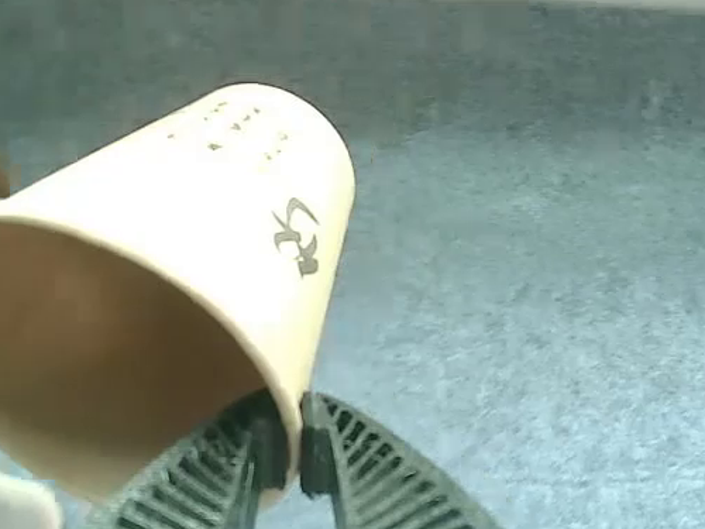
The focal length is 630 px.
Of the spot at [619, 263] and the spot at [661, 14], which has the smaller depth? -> The spot at [619, 263] is nearer.
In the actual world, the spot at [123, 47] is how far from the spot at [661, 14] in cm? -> 37.5 centimeters or so.
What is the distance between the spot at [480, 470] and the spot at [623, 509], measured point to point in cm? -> 7.9 centimeters or so.
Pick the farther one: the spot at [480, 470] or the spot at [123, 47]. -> The spot at [123, 47], it's more distant.
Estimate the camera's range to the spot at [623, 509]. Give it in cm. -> It's roughly 33.5 centimeters from the lens.
